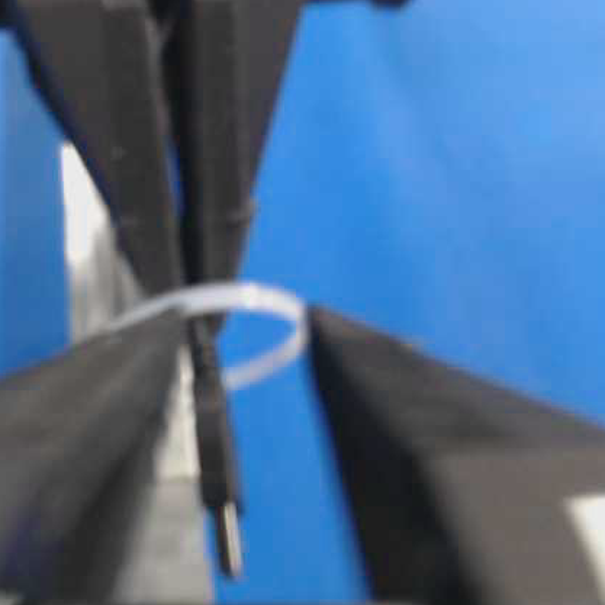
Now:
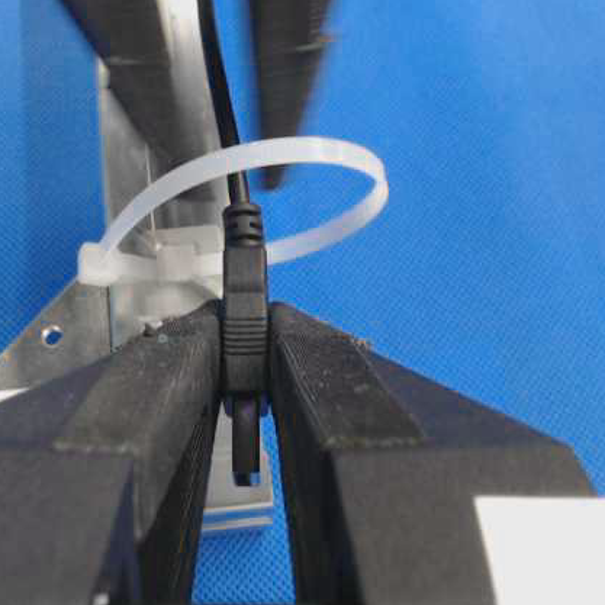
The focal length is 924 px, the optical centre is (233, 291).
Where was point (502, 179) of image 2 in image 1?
[415, 324]
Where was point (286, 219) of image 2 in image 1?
[229, 355]
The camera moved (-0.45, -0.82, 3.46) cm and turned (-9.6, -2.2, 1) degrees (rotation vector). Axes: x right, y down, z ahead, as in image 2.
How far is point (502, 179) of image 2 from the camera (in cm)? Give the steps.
Match in image 1: (415, 324)
Lens distortion: small
With the camera's turn undone = (415, 324) rotated by (9.6, 2.2, -1) degrees = (453, 164)
Disparity in x = 453 - 502 = -49 px
Pixels from centre = 453 - 233 = 220 px
Depth = (focal length * move right - pixels from centre * move ahead) / disparity = (924 * (-0.45) - 220 * 3.46) / (-49) = (-415.8 - 761.2) / (-49) = -1177 / (-49) = 24.0 cm
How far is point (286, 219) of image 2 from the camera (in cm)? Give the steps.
Match in image 1: (229, 355)
Lens distortion: small
With the camera's turn undone = (229, 355) rotated by (9.6, 2.2, -1) degrees = (264, 200)
Disparity in x = 264 - 286 = -22 px
Pixels from centre = 264 - 233 = 31 px
Depth = (focal length * move right - pixels from centre * move ahead) / disparity = (924 * (-0.45) - 31 * 3.46) / (-22) = (-415.8 - 107.26) / (-22) = -523.06 / (-22) = 23.8 cm
